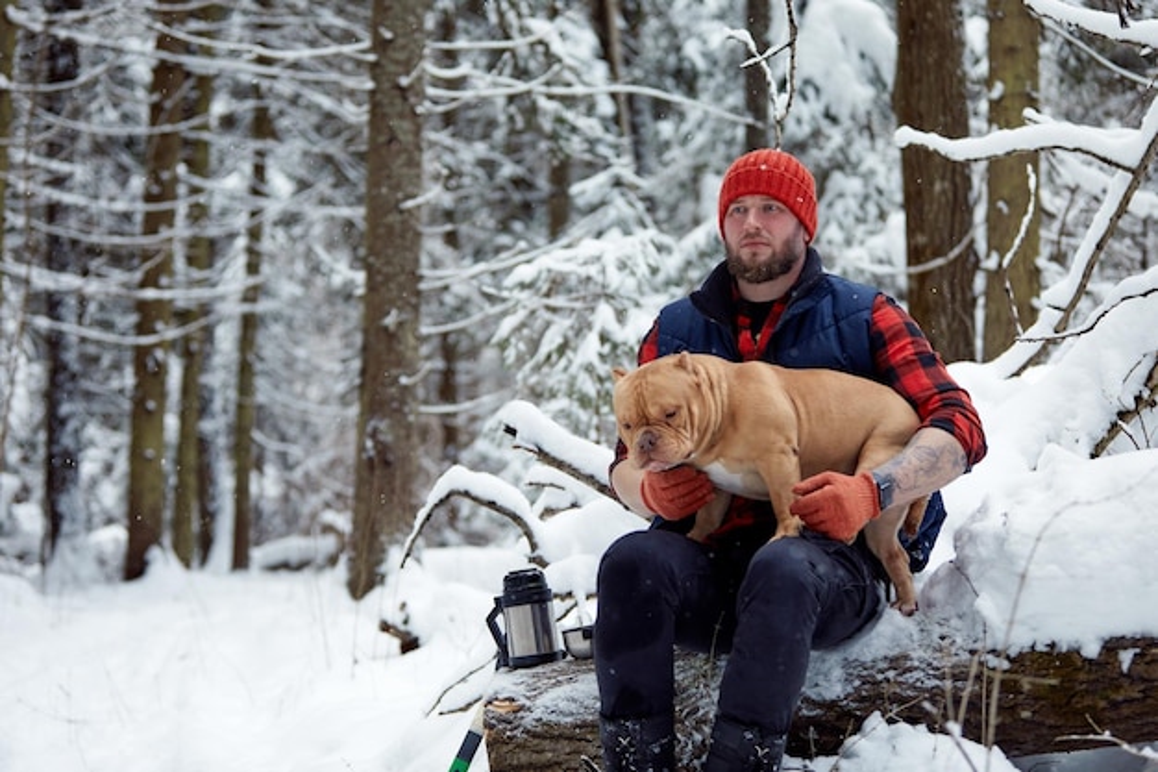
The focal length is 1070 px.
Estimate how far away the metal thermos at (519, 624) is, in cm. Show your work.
Opposite edges: (514, 570), (531, 667)
Physical size across the line of sight ≈ 33.1 cm
Size in the image = √((531 − 514)² + (667 − 570)²) = 98 px
Distance = focal length × physical size / size in the image = 1070 × 33.1 / 98 = 361.4 cm
